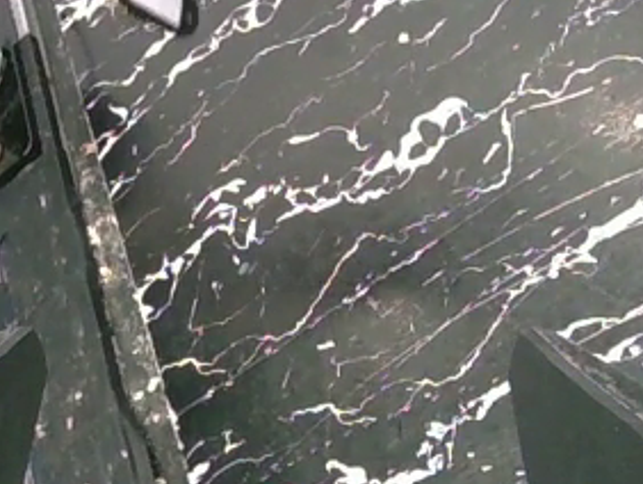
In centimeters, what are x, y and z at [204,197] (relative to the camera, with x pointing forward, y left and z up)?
(49.3, 6.5, 2.5)

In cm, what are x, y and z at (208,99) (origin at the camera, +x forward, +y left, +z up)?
(52.3, 6.7, 8.4)

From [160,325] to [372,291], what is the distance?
0.13 metres

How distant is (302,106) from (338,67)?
0.03 metres

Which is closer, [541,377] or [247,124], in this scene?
[541,377]

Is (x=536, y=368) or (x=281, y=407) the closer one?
(x=536, y=368)

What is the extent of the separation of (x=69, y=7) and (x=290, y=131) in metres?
0.27

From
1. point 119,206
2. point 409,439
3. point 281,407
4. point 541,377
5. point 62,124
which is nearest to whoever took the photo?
point 541,377

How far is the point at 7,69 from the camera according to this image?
0.64m

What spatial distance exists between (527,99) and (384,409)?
0.15 metres

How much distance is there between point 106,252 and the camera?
522mm

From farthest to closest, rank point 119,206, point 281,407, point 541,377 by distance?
point 119,206 → point 281,407 → point 541,377

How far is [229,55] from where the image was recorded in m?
0.53

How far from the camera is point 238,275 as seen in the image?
457mm

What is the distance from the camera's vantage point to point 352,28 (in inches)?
19.02

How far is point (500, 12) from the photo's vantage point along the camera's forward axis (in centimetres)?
43.3

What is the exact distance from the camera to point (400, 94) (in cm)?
44.7

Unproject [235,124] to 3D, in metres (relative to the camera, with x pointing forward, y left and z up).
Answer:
(0.502, 0.048, 0.066)

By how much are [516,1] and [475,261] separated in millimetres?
133

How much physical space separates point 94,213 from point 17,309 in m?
0.08

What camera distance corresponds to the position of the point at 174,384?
0.45 meters

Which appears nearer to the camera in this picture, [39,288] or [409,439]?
[409,439]

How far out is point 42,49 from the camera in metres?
0.64
